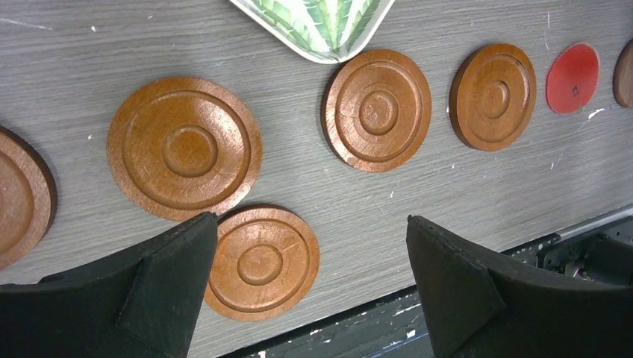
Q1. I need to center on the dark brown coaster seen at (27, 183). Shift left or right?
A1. The dark brown coaster seen at (27, 183) lies to the gripper's left.

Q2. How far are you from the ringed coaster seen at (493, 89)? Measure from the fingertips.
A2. The Euclidean distance from the gripper fingertips to the ringed coaster seen at (493, 89) is 11.3 inches.

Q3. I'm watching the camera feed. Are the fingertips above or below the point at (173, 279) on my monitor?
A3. The fingertips appear above the point at (173, 279) in the image.

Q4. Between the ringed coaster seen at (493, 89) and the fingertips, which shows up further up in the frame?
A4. In the frame, the ringed coaster seen at (493, 89) appears further up.

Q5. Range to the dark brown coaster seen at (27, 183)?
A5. From the viewpoint of this photo, the dark brown coaster seen at (27, 183) is 8.3 inches away.

